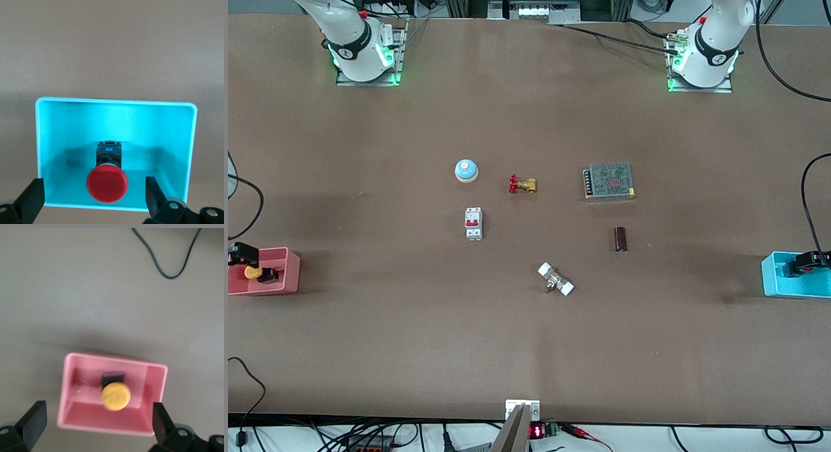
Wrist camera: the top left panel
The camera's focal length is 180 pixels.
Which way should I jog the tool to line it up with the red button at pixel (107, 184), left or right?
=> Right
